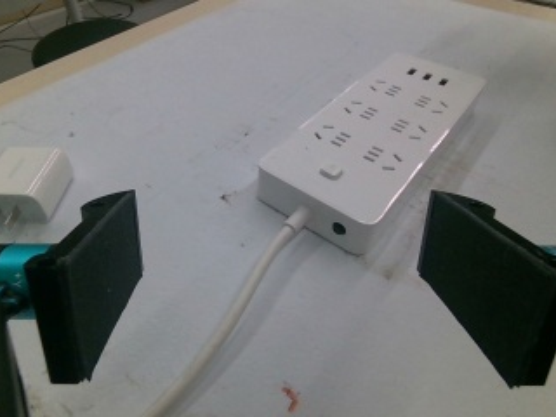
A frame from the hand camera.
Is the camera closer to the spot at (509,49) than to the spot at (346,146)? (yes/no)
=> no
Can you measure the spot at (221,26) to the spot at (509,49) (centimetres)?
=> 34.2
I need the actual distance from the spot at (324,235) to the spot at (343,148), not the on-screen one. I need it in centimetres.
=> 6.4
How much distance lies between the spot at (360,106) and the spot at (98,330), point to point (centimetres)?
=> 27.0
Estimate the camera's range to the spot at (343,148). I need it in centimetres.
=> 26.5
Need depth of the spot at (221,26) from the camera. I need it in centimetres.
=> 47.3
